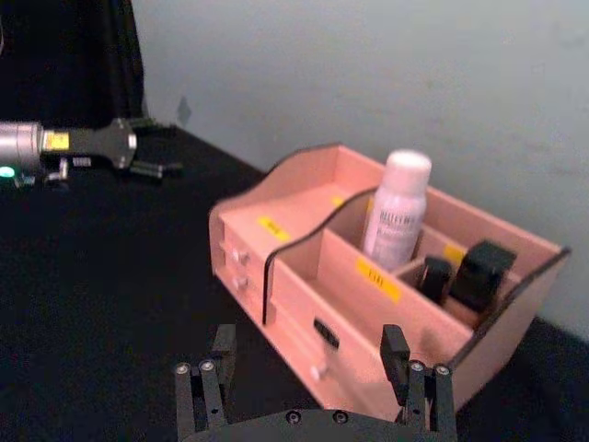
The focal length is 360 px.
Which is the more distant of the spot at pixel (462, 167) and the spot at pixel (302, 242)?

The spot at pixel (462, 167)

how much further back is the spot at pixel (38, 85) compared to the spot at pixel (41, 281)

Approx. 424 mm

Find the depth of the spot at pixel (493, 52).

Approx. 369 mm

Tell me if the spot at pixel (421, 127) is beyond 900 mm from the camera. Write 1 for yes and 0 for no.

0

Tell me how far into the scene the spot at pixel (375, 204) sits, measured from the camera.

Approx. 308 mm

